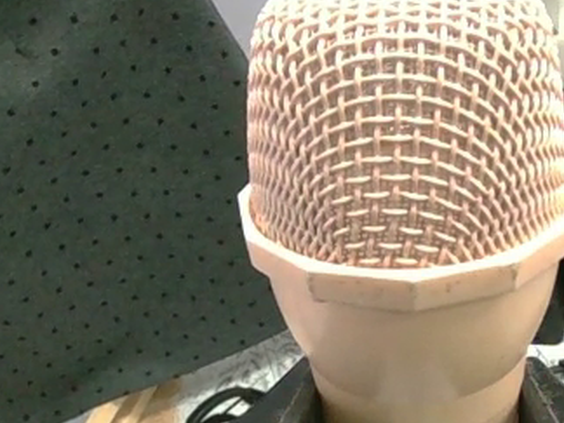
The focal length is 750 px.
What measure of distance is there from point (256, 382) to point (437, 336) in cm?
57.1

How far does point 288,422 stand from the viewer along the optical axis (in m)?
0.10

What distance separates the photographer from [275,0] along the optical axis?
0.314 feet

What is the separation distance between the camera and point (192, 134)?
54.3cm

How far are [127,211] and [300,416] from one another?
46.3 cm

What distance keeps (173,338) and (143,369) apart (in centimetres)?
3.8

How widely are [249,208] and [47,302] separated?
1.623ft

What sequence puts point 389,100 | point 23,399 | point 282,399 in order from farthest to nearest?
point 23,399 → point 282,399 → point 389,100

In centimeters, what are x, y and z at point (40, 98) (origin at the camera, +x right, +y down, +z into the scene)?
(-13.7, -6.5, 48.4)

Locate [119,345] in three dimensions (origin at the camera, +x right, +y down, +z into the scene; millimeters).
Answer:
(-125, 107, 623)

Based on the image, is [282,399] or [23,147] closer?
[282,399]

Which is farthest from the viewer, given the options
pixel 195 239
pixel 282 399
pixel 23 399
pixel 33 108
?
pixel 23 399

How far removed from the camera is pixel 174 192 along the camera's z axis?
560mm

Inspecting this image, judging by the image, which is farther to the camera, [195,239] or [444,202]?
[195,239]

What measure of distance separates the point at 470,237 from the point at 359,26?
27 mm

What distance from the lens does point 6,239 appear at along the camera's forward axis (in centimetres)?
52.4

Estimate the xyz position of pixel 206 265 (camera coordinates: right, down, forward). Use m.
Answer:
(-0.055, 0.042, 0.595)

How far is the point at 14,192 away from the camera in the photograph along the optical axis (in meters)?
0.51

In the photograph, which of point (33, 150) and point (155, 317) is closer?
point (33, 150)

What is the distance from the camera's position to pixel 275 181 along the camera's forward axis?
0.09 metres

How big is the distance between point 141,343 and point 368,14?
56.8 cm

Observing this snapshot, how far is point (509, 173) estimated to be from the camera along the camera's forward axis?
0.286 ft

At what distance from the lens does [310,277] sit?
9.1 cm
